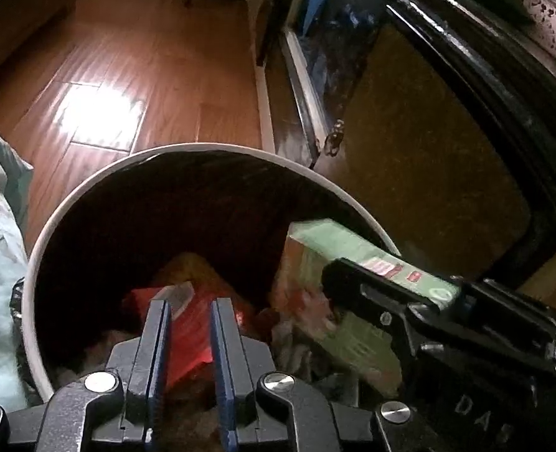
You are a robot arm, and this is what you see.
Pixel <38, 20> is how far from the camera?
104.9 centimetres

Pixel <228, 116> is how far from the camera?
121.0 centimetres

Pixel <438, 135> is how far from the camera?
33.2 centimetres

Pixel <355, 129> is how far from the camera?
50.5 centimetres

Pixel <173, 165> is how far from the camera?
21.6 centimetres

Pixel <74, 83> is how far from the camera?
109.0 centimetres

